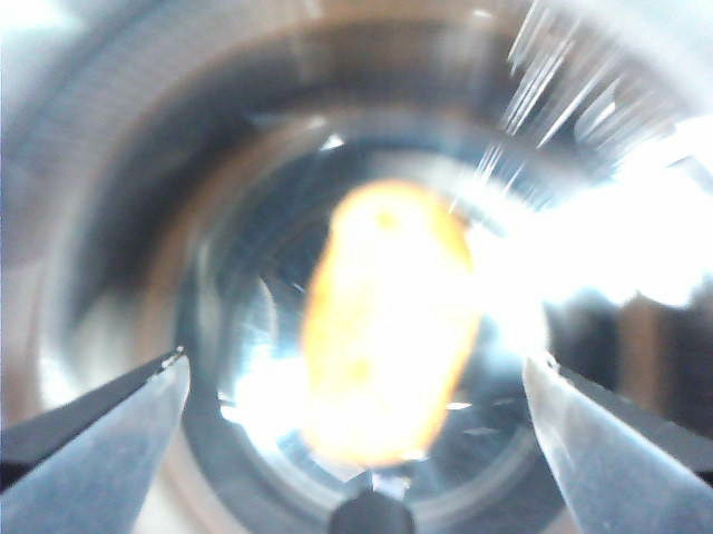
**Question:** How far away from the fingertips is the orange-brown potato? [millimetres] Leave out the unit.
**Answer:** 23

